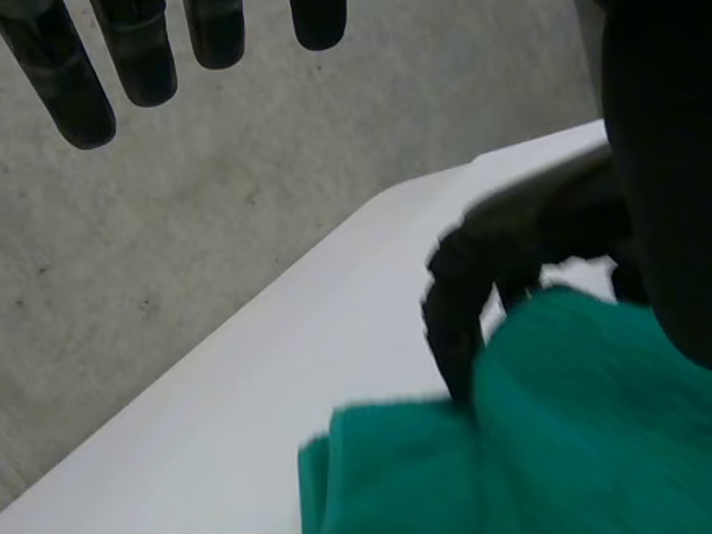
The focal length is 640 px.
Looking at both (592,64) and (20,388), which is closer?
(20,388)

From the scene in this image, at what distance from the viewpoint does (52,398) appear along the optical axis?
62.9cm

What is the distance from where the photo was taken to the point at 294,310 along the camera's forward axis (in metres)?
0.69

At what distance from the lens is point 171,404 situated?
23.97 inches

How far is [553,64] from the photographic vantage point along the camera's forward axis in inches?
58.66

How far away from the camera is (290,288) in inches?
30.17

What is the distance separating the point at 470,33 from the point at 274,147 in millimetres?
581

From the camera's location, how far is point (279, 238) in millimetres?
860

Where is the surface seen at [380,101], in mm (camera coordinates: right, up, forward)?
(39, 267, 1042)

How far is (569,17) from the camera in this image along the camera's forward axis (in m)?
1.58

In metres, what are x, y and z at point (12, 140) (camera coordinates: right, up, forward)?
(-0.345, 0.127, 0.632)

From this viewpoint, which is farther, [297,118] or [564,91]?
[564,91]

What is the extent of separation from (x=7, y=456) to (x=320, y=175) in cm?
53.8

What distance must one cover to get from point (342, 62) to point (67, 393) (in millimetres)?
628

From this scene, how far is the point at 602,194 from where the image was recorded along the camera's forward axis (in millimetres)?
229

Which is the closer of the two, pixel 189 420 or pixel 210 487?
pixel 210 487

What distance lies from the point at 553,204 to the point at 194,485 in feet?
1.08

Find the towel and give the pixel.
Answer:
(598, 503)
